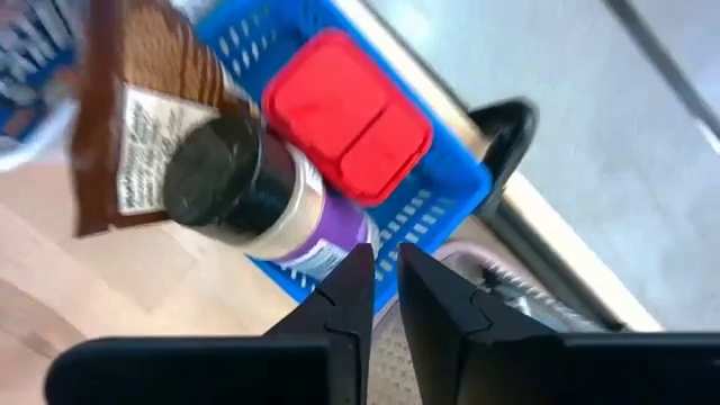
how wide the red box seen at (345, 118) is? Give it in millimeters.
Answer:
46 millimeters.
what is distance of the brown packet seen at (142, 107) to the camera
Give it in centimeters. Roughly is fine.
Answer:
11 centimeters.
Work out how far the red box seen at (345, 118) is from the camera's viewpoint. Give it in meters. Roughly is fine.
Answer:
0.15 meters.
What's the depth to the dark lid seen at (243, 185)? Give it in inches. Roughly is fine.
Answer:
5 inches.
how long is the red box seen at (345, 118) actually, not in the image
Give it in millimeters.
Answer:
65 millimeters.
